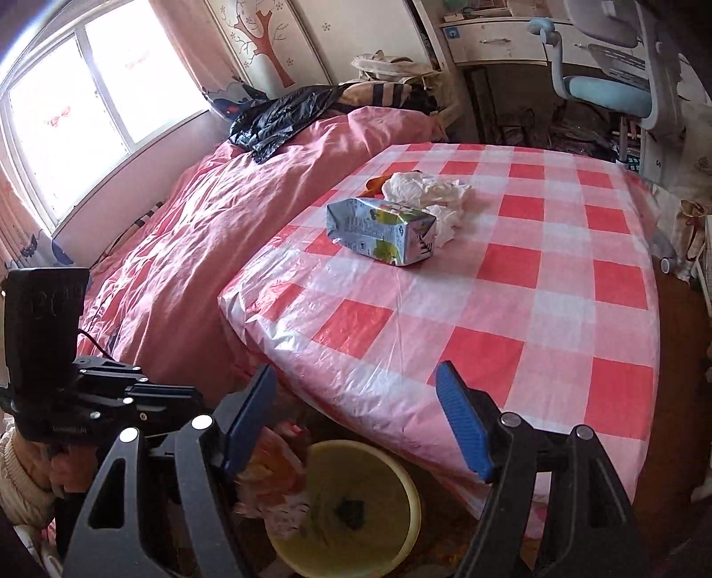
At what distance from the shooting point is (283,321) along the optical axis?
0.274m

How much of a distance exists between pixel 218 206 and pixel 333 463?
1.880ft

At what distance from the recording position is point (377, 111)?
2.077 ft

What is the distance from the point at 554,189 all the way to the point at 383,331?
0.981ft

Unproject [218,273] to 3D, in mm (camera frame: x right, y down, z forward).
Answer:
(-214, -40, 388)

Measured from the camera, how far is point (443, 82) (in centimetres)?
81.2

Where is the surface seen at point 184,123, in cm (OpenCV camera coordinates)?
(-102.4, -105.2, 114.7)

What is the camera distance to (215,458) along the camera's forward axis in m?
0.062

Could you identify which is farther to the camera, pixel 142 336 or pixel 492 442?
pixel 142 336

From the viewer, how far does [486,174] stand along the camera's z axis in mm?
347

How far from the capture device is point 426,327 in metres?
0.212

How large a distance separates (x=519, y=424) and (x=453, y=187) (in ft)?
0.994

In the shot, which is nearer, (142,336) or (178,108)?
(142,336)

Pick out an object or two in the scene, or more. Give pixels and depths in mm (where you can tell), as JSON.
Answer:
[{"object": "yellow bin", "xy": [401, 494]}, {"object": "crushed carton", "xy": [383, 231], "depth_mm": 271}, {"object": "pink bed", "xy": [200, 231], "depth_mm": 451}]

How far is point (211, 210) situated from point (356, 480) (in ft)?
2.166

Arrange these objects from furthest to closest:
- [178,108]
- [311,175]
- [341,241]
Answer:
[178,108] > [311,175] > [341,241]

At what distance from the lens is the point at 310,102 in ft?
2.442

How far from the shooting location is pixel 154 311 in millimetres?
343
